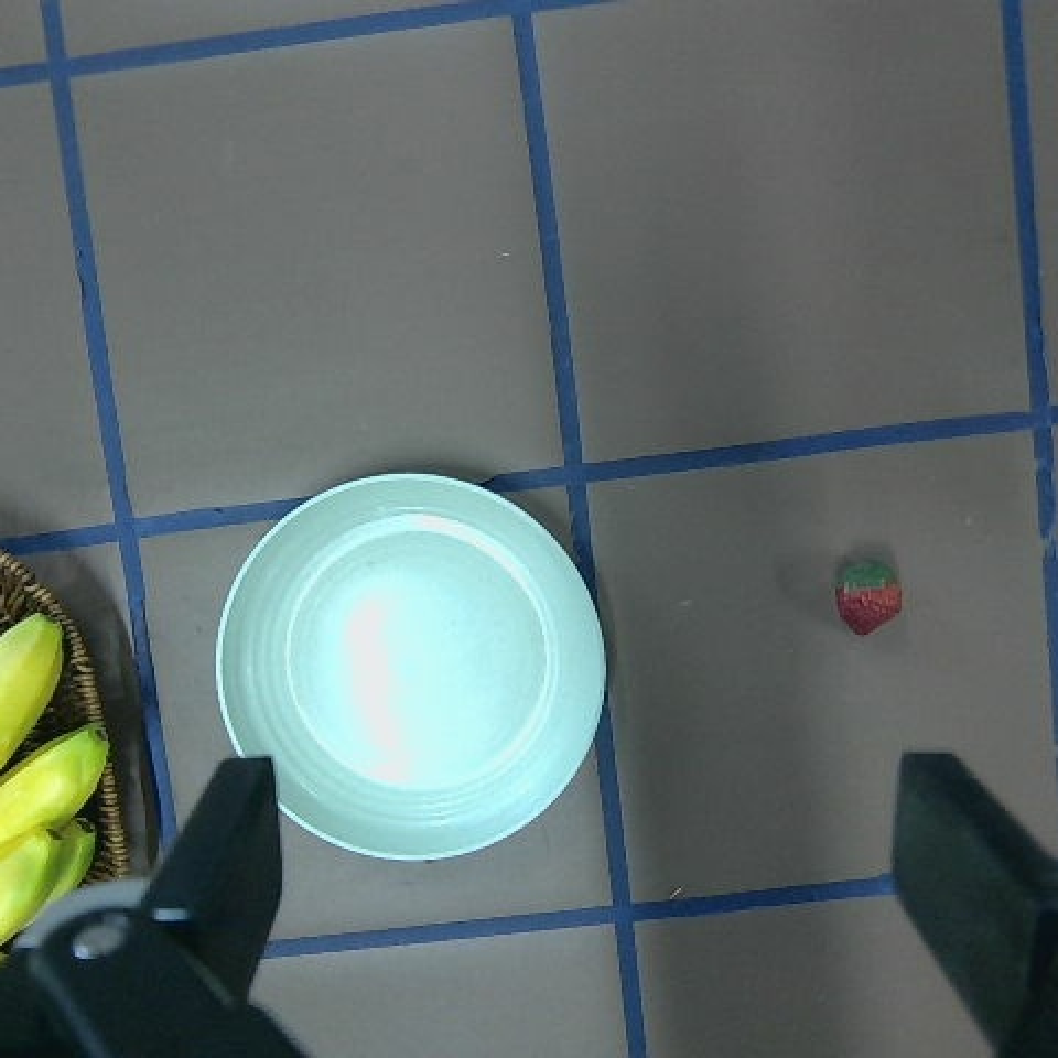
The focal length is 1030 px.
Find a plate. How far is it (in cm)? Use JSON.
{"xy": [413, 651], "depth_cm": 53.3}
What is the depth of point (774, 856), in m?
0.546
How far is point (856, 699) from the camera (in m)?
0.537
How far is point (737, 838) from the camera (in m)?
0.545
